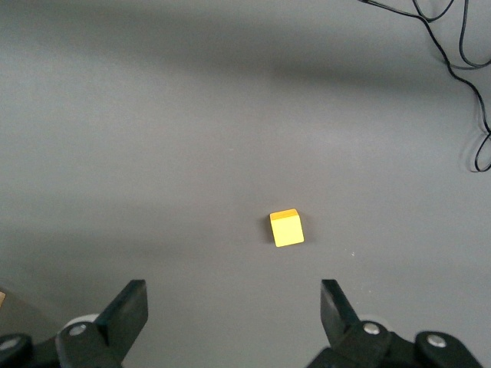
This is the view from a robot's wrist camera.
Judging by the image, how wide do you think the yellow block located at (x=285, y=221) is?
5.1 cm
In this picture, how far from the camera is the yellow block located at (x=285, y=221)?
51.6 cm
